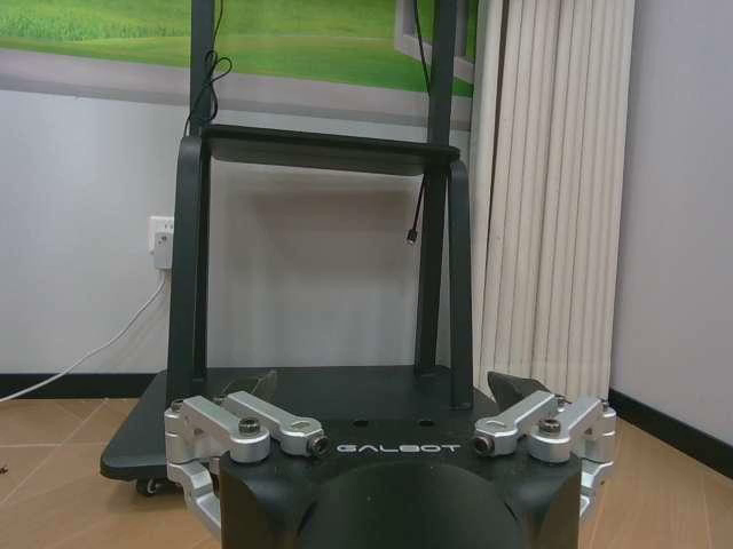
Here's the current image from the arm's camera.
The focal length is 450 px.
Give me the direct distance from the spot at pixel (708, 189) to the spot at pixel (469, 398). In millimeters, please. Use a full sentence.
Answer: The distance separating the spot at pixel (708, 189) and the spot at pixel (469, 398) is roughly 641 millimeters.
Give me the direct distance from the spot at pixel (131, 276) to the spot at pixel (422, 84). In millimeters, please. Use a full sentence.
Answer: The distance separating the spot at pixel (131, 276) and the spot at pixel (422, 84) is roughly 842 millimeters.
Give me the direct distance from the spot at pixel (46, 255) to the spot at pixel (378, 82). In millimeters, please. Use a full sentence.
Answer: The distance separating the spot at pixel (46, 255) and the spot at pixel (378, 82) is roughly 870 millimeters.
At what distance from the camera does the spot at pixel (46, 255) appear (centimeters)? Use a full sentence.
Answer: The depth of the spot at pixel (46, 255) is 100.6 centimeters.
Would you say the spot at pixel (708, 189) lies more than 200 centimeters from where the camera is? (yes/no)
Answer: No.
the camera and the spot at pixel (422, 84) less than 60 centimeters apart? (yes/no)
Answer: No.
